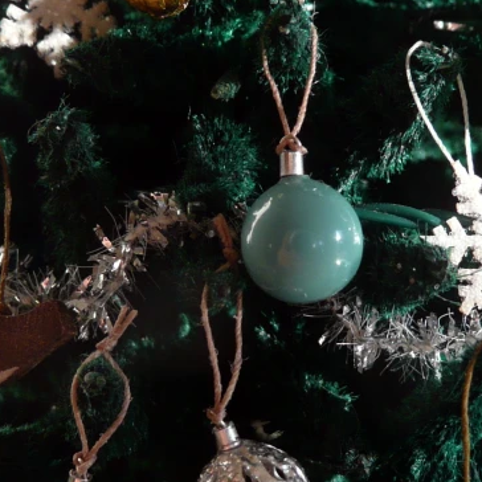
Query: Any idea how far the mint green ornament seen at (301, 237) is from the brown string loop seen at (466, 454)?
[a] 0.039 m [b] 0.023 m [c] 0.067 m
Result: c
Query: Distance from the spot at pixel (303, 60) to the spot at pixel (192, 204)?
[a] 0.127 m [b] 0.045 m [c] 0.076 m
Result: b
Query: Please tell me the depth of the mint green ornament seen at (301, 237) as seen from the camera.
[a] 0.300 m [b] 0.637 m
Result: a
